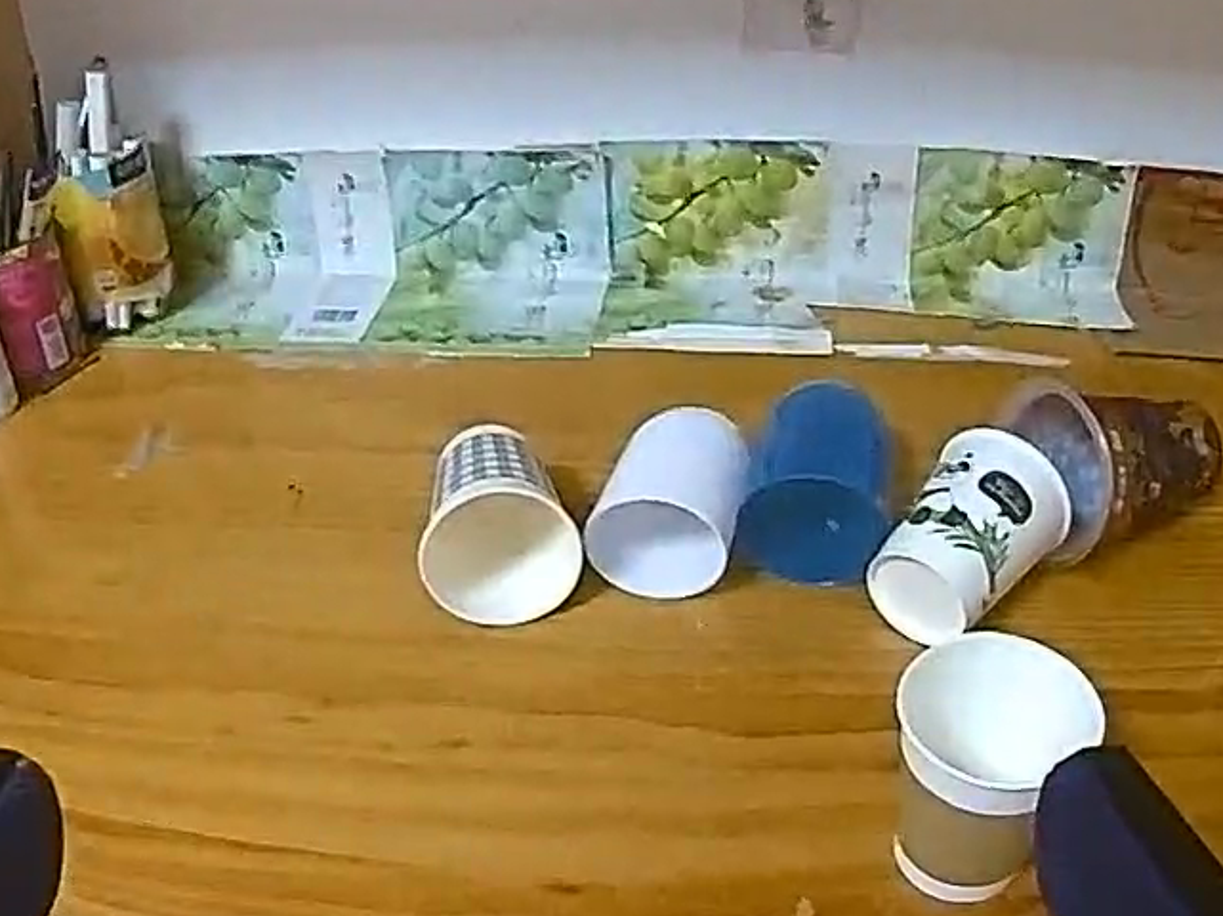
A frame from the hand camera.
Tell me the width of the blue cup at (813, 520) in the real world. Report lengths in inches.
about 2.6 in
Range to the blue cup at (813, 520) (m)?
about 0.534 m
